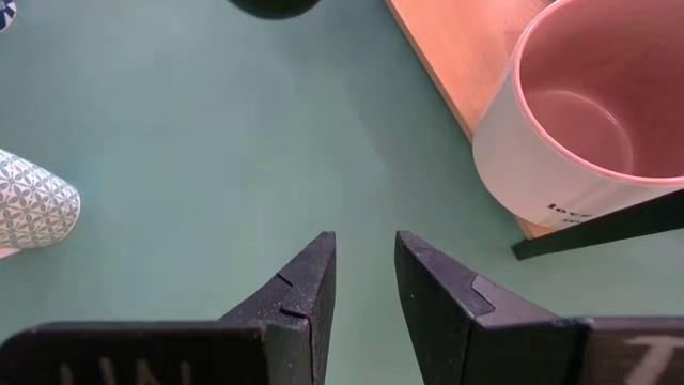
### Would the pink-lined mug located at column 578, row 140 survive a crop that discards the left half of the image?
yes

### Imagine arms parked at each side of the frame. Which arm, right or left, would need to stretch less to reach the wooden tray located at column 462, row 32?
right

